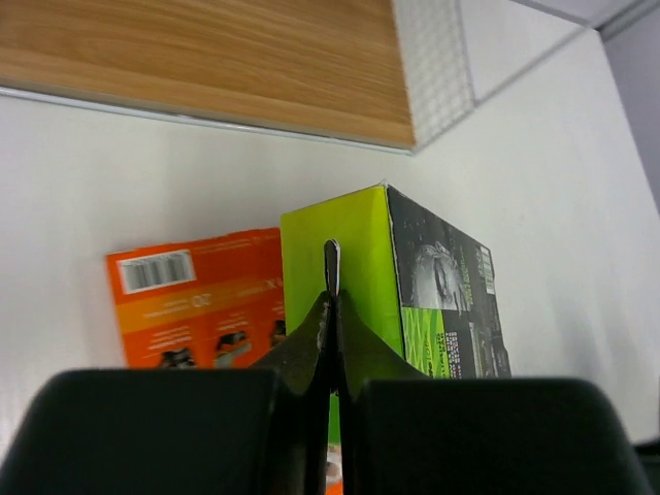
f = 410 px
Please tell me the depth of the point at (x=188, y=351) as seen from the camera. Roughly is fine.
21 cm.
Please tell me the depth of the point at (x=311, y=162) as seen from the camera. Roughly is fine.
30 cm.
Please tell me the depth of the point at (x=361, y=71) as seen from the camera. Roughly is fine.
33 cm.
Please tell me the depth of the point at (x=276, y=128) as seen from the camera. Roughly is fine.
30 cm.
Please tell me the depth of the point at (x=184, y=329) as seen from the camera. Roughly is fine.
21 cm.
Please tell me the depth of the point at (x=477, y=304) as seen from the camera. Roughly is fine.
24 cm.
